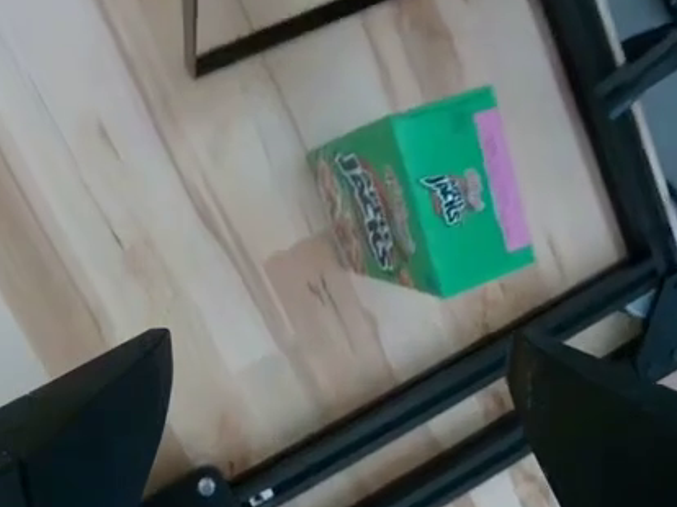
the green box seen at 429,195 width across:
7 cm.
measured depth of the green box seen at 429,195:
19 cm.
